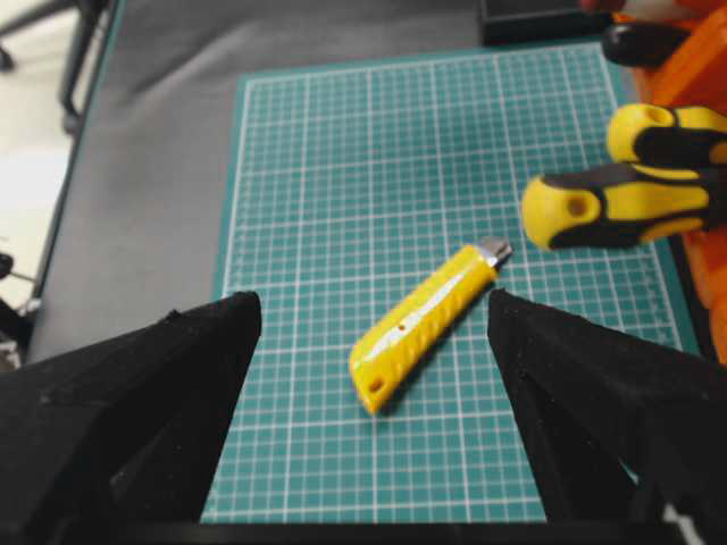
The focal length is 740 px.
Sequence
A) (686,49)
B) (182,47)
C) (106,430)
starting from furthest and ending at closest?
(182,47)
(686,49)
(106,430)

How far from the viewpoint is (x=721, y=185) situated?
0.852 feet

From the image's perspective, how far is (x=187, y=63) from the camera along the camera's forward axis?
1.946 feet

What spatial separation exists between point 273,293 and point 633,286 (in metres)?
0.22

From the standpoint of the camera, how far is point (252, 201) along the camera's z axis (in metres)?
0.51

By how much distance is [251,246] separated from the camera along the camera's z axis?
0.49 meters

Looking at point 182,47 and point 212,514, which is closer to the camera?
point 212,514

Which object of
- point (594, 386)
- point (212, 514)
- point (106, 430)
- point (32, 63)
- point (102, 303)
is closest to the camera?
point (106, 430)

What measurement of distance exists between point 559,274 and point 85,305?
11.95 inches

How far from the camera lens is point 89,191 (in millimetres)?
533

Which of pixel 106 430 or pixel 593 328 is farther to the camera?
pixel 593 328

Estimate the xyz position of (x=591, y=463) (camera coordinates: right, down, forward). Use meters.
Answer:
(0.039, 0.030, 0.124)

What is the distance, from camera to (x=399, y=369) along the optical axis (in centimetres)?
41.5

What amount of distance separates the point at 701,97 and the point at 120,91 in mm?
445

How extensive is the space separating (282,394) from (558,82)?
0.975 ft

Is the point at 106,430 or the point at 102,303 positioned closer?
the point at 106,430

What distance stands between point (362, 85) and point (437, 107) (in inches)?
2.42

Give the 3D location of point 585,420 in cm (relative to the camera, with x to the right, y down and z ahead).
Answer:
(3.3, 2.0, 10.7)

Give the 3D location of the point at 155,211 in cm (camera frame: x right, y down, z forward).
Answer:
(-14.3, -5.0, 51.6)

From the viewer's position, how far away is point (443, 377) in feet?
1.40

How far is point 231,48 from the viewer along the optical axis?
595 mm

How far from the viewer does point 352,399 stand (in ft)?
1.40

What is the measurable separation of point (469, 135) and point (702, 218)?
0.896 ft
